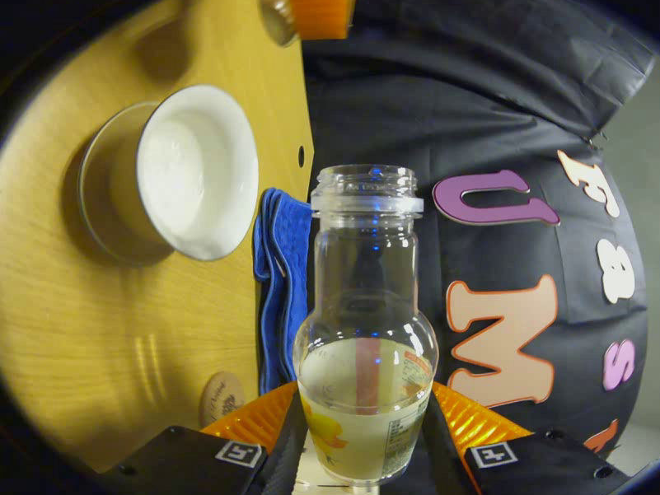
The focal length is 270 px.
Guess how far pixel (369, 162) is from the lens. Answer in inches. 26.9 inches
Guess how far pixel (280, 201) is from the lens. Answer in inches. 14.8 inches
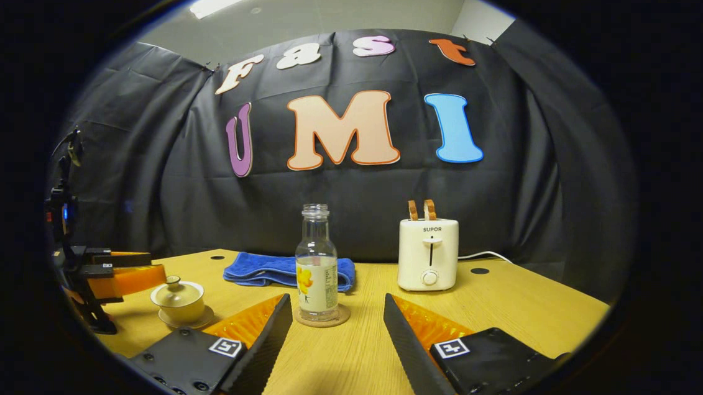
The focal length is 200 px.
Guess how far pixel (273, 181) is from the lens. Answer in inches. 26.1 inches
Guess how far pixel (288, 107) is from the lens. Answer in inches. 26.2 inches
